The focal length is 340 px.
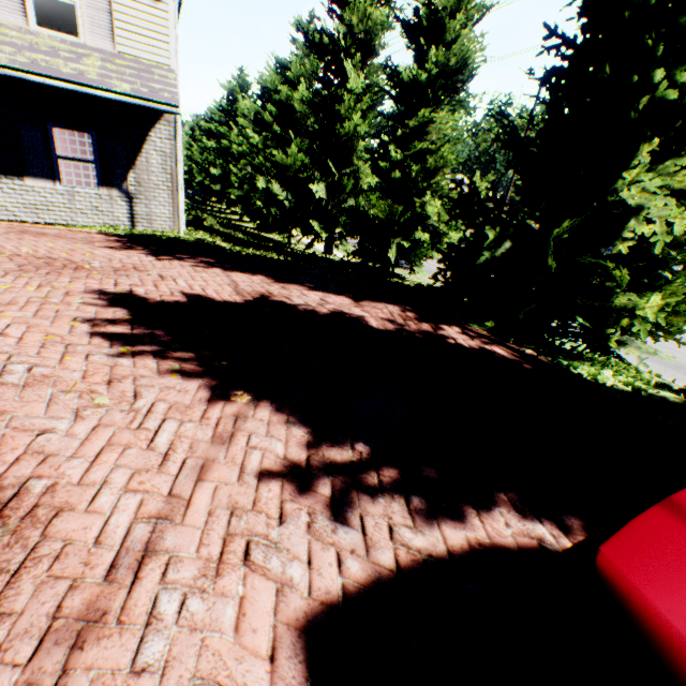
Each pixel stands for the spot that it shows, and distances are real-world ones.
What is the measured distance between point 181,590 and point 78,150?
1599 centimetres

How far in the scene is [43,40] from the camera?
821 centimetres

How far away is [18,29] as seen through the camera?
8055 mm

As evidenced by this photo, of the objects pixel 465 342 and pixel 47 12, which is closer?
pixel 465 342

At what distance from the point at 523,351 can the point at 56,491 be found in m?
5.62

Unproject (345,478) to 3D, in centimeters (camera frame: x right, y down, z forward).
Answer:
(2, 104, 263)

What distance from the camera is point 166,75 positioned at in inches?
370

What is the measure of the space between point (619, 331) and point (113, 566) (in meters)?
8.04

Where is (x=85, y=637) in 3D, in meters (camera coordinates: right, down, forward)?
(-1.15, 1.32, 1.54)

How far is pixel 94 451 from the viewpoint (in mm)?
2307

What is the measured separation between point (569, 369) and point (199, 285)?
6068 millimetres

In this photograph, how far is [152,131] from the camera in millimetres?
9992

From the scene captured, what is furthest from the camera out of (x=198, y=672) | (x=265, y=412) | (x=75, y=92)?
(x=75, y=92)

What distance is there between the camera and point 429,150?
10.0 m

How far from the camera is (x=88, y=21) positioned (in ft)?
28.1

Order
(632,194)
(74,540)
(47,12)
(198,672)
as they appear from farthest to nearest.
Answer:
1. (47,12)
2. (632,194)
3. (74,540)
4. (198,672)

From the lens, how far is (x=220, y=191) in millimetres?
34375

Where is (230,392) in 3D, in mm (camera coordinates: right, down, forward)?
(-1035, 461, 3170)

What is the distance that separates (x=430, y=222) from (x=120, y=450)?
1020 centimetres

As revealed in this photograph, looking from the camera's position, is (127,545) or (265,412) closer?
(127,545)

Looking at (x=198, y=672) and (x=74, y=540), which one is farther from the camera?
(x=74, y=540)

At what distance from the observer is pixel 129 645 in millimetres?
1551

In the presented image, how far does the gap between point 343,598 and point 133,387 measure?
2317 millimetres
